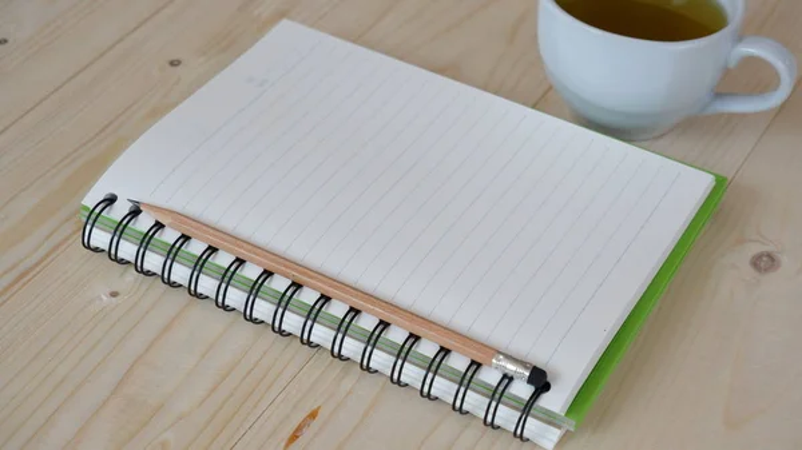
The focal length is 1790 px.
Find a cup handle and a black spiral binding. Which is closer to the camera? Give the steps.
Cup handle: at (758, 99), depth ≈ 74.7 cm
Black spiral binding: at (306, 322), depth ≈ 67.8 cm
Compare the depths: 67.8 < 74.7
Closer to the camera: black spiral binding
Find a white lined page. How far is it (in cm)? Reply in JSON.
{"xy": [424, 192], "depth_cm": 72.4}
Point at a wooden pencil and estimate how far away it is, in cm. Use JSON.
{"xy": [348, 297], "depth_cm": 67.4}
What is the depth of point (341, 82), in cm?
77.9
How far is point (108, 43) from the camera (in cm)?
83.3
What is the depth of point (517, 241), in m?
0.704
